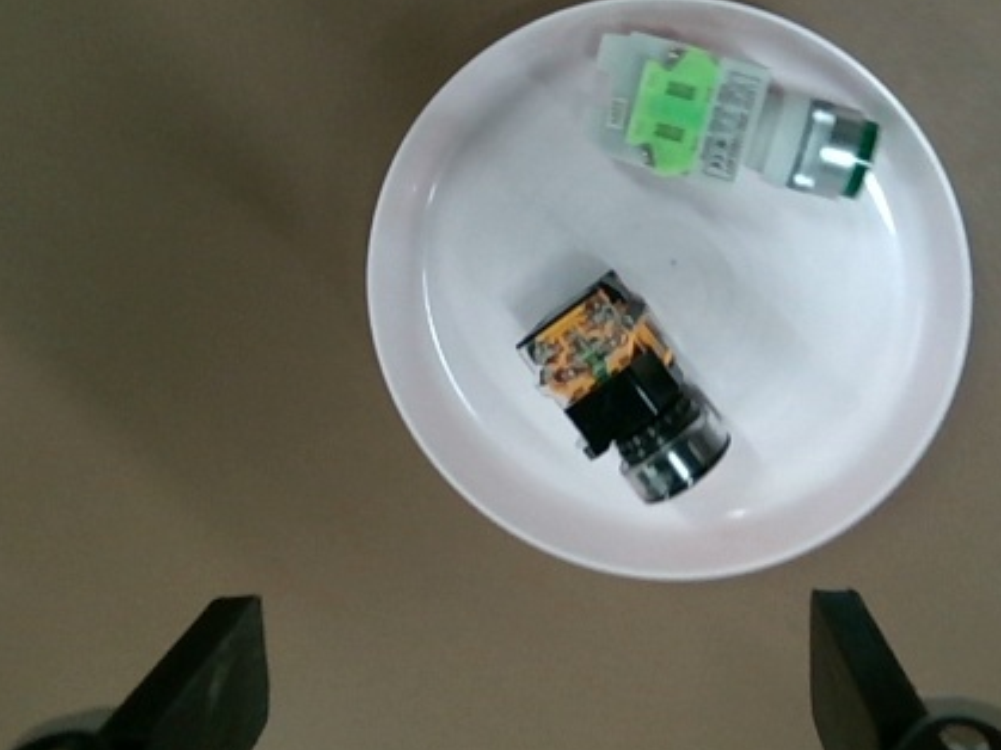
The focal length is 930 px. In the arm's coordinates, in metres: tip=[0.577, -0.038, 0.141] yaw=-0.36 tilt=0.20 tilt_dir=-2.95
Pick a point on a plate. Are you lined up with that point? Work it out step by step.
Plate: at (813, 314)
Going straight down, the gripper lands at: (624, 383)
Error right in the image ≈ 0.057 m
Error up in the image ≈ 0.016 m
Image right, in the arm's axes = (cos(yaw), sin(yaw)) = (cos(-0.36), sin(-0.36)) = (0.936, -0.352)
Image up, in the arm's axes = (-sin(yaw), cos(yaw)) = (0.352, 0.936)
Move = error right × image right + error up × image up = 0.057 × (0.936, -0.352) + 0.016 × (0.352, 0.936) = (0.059, -0.005) m
Goal = tip + move = (0.577, -0.038) + (0.059, -0.005) = (0.636, -0.043) m
Length of the move = √(0.059² + (-0.005)²) = 0.059 m
Lined up (within 0.02 m)? 0.059 ≥ 0.02, so no
